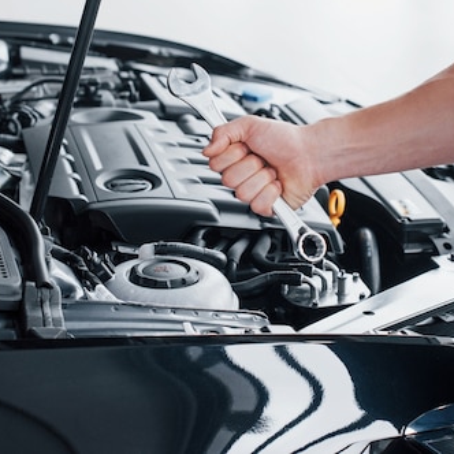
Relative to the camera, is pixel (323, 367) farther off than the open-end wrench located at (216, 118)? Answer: no
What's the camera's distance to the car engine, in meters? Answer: 2.10
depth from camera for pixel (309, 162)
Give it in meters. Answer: 1.87
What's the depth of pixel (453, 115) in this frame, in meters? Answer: 1.83
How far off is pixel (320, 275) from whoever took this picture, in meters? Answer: 1.98
